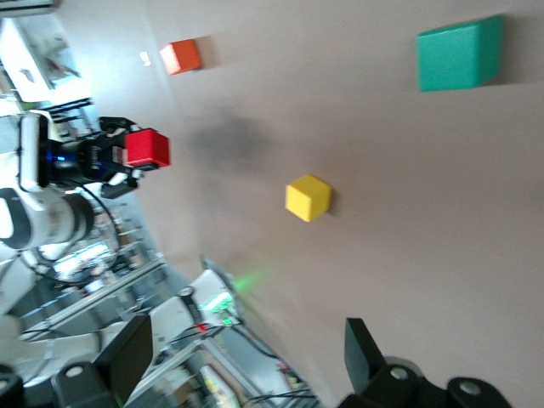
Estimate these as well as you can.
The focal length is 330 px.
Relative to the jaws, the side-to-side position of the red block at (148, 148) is 17.6 cm left.
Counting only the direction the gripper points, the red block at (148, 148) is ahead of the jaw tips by 34.9 cm.
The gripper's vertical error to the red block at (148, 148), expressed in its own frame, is 10.7 cm up.
